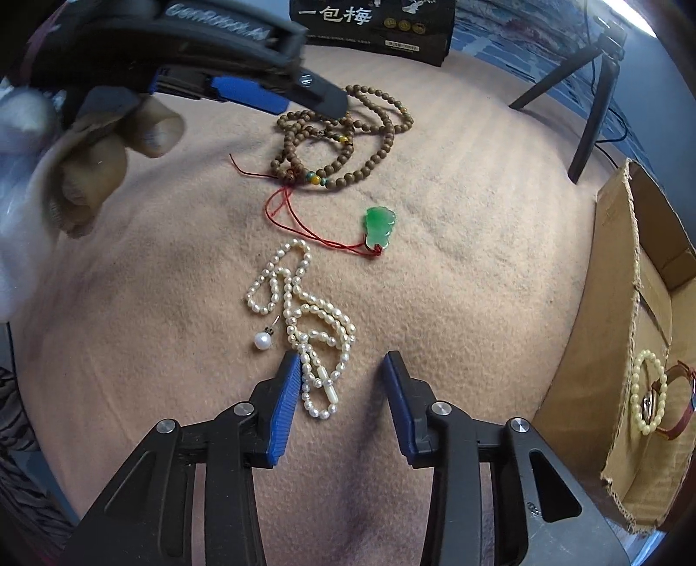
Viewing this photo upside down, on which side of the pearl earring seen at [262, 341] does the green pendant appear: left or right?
Left.
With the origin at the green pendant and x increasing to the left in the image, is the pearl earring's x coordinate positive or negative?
Positive.
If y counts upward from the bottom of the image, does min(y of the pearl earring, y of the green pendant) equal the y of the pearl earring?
Yes.
